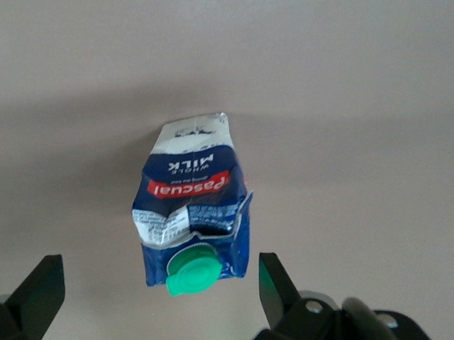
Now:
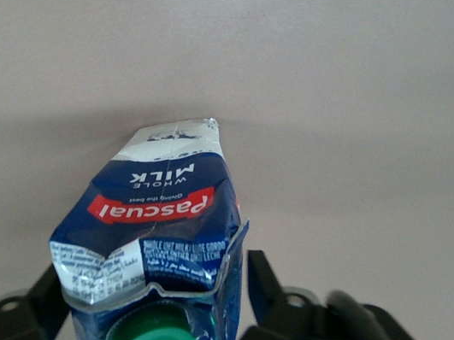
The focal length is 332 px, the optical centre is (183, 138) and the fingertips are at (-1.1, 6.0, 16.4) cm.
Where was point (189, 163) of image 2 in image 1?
[209, 154]
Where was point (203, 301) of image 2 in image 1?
[226, 240]
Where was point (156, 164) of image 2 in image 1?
[184, 155]
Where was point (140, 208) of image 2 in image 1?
[180, 187]
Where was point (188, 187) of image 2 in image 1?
[210, 171]
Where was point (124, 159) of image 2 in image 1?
[160, 152]
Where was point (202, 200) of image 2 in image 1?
[221, 180]
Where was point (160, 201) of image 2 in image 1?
[192, 182]
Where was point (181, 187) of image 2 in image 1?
[205, 171]
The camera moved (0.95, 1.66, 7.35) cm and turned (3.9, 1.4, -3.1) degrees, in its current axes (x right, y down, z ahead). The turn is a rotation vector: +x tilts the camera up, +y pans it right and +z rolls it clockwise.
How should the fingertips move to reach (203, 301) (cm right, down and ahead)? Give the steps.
Match in image 1: (226, 240)
Lens distortion: small
Without the rotation = (226, 240) rotated by (-3.9, -1.4, 3.1) degrees = (212, 267)
Shift in y = 267 - 301 = -34 px
Pixels from centre = 267 - 138 = 129 px
Depth = (focal length * move down - pixels from centre * move ahead) / shift = (332 * 1.66 - 129 * 7.35) / (-34) = (551.12 - 948.15) / (-34) = -397.03 / (-34) = 11.7 cm
Right of the camera = (x - centre x) * depth / focal length = (203 - 183) * 11.7 / 332 = 0.7 cm
Down from the camera = (y - centre y) * depth / focal length = (301 - 138) * 11.7 / 332 = 5.7 cm
From the fingertips = (right, down, depth) - fingertips = (0.7, 5.7, 11.7) - (-1.1, 6.0, 16.4) = (1.8, -0.3, -4.7) cm
If I closed now, would that point be between the fingertips? maybe
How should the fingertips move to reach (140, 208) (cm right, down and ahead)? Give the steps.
Match in image 1: (180, 187)
Lens distortion: small
Without the rotation = (180, 187) rotated by (-3.9, -1.4, 3.1) degrees = (168, 210)
Shift in x = 168 - 140 = 28 px
Pixels from centre = 168 - 183 = -15 px
Depth = (focal length * move right - pixels from centre * move ahead) / shift = (332 * 0.95 - (-15) * 7.35) / 28 = (315.4 - (-110.25)) / 28 = 425.65 / 28 = 15.2 cm
Right of the camera = (x - centre x) * depth / focal length = (140 - 183) * 15.2 / 332 = -2.0 cm
Down from the camera = (y - centre y) * depth / focal length = (208 - 138) * 15.2 / 332 = 3.2 cm
From the fingertips = (right, down, depth) - fingertips = (-2.0, 3.2, 15.2) - (-1.1, 6.0, 16.4) = (-0.9, -2.8, -1.2) cm
If I closed now, would that point be between the fingertips? no
